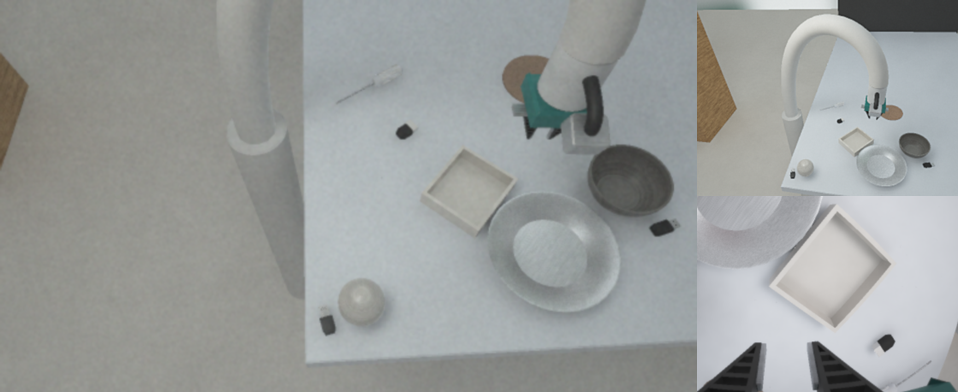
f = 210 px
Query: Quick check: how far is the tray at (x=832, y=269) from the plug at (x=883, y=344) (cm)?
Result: Close to 12.4 centimetres.
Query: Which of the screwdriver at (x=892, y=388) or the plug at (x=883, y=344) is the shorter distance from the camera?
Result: The plug is closer.
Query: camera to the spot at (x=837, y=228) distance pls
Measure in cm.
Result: It's 21.2 centimetres away.
